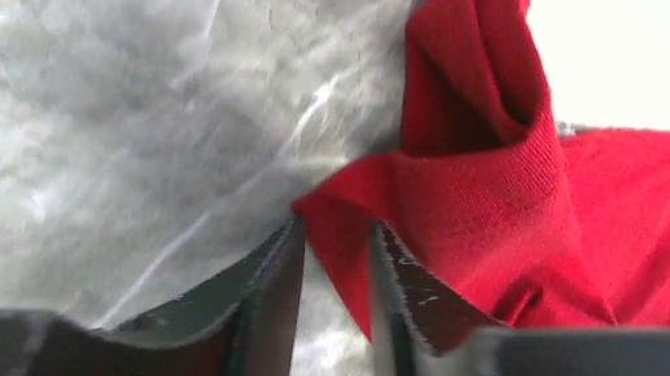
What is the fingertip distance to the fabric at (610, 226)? Approximately 17.3 cm.
